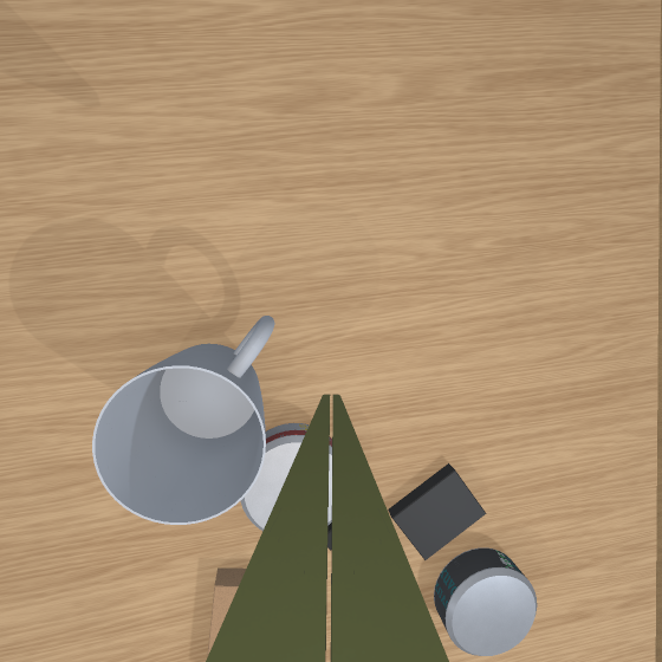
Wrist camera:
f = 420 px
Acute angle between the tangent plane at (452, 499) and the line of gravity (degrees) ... 90°
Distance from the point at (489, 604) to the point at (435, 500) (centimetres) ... 10.0 cm
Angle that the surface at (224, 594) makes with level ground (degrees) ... 1°
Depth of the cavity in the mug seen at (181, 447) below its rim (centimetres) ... 10.7 cm
